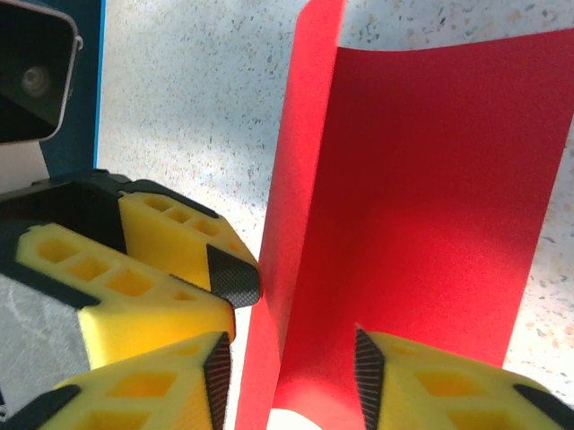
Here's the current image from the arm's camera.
<question>Could you estimate how far the spot at pixel column 433, row 400 is from the camera?</question>
<answer>58 mm</answer>
<question>Can you tell how far the spot at pixel column 343, row 236 is from the camera?</question>
<answer>164 mm</answer>
<question>Could you estimate how far the spot at pixel column 451, row 382 is from the camera?</question>
<answer>70 mm</answer>
